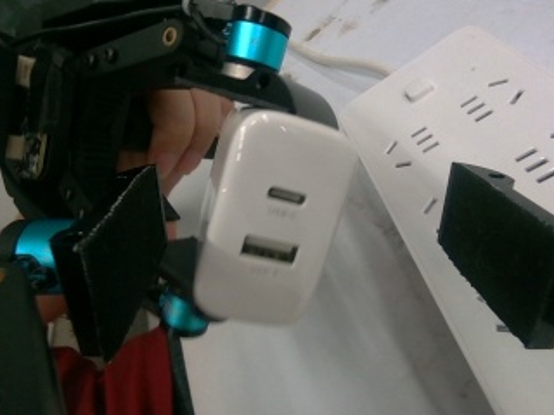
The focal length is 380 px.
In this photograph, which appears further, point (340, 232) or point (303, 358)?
point (340, 232)

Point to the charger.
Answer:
[274,229]

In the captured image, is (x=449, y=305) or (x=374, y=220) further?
(x=374, y=220)

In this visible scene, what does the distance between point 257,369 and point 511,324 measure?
144 millimetres

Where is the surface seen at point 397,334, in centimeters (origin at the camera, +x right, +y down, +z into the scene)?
(5.3, 5.6, 16.5)

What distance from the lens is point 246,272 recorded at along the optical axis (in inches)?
3.66

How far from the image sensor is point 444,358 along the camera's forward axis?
5.87 inches

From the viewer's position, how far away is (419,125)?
0.184 meters

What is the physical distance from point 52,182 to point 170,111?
0.191 feet

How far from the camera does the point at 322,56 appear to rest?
32.7 centimetres

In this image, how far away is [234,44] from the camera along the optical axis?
0.095 metres

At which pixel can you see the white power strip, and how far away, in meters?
[489, 140], 0.157 meters

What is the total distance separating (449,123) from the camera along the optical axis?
17.4 cm

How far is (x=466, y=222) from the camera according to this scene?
0.317 ft

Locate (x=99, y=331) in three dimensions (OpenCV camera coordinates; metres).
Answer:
(-0.035, 0.024, 0.073)

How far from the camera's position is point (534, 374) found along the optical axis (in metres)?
0.107

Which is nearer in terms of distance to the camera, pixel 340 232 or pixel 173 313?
pixel 173 313

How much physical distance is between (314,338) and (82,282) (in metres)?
0.140

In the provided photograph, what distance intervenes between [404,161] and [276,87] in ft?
0.342
